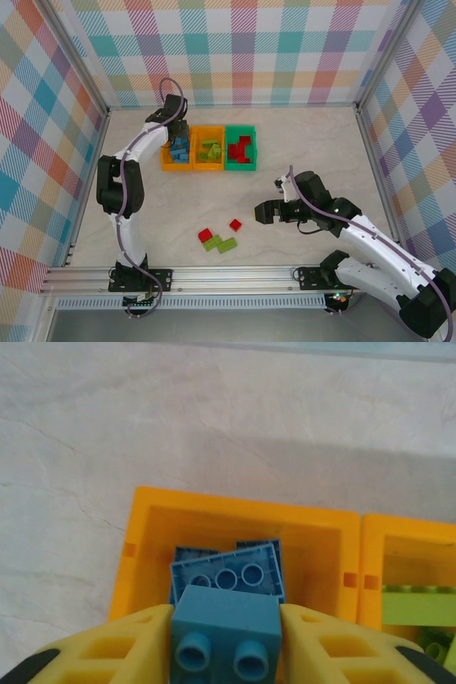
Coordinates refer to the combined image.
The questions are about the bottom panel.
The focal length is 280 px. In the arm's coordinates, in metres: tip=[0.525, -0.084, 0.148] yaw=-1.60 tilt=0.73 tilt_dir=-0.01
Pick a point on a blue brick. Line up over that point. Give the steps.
Blue brick: at (226, 616)
Spot straight below the gripper: (226, 619)
Error right in the image ≈ 0.001 m
Error up in the image ≈ 0.002 m
Image right, in the arm's axes = (cos(yaw), sin(yaw)) = (cos(-1.60), sin(-1.60)) = (-0.029, -1.000)
Image up, in the arm's axes = (-sin(yaw), cos(yaw)) = (1.000, -0.029)
Move = error right · image right + error up · image up = 0.001 · (-0.029, -1.000) + 0.002 · (1.000, -0.029) = (0.002, -0.001) m
Target = tip + move = (0.525, -0.084) + (0.002, -0.001) = (0.527, -0.085) m
Distance to move = √(0.002² + (-0.001)²) = 0.002 m
Lined up before moving (within 0.02 m)? 0.002 < 0.02, so yes
